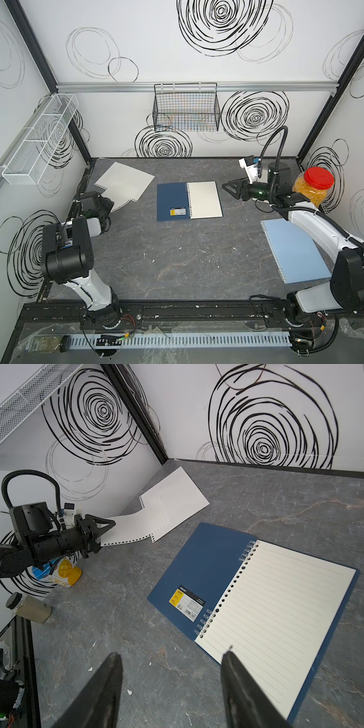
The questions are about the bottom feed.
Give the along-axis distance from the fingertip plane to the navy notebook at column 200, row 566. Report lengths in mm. About 295 millimeters
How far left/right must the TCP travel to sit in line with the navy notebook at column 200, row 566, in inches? Right by 2.3 inches
